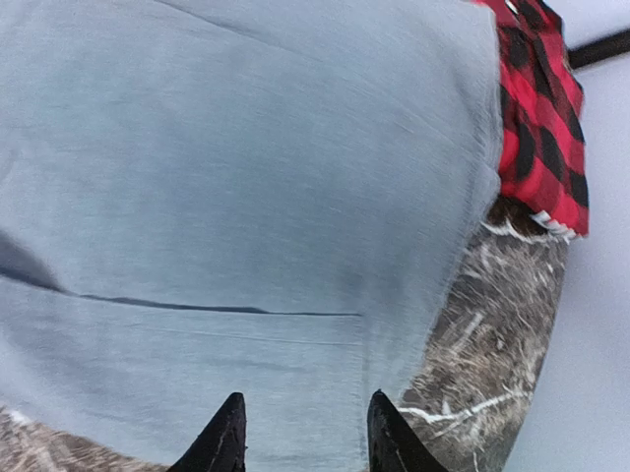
Operator: does the point at (474, 435) sit further than 5 inches away from the lens
[1] Yes
[2] No
Robot: 1
Operator: Am I right that the point at (228, 142) is closer to the camera than the point at (522, 308), or not?
[1] Yes
[2] No
Robot: 1
Operator: how far between the point at (54, 45) and the point at (474, 435)
[1] 8.5 inches
[2] 17.3 inches
Robot: 2
Operator: is the point at (457, 69) behind the point at (518, 249) depth-wise
[1] Yes
[2] No
Robot: 2
